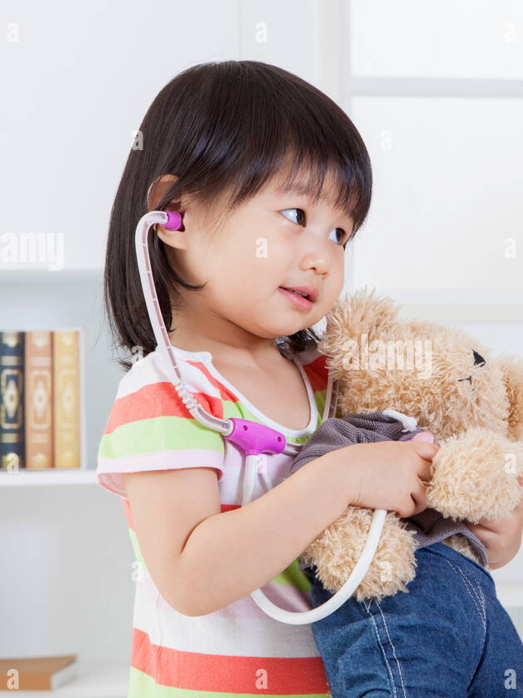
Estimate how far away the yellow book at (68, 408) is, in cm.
153.5
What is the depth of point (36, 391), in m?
1.530
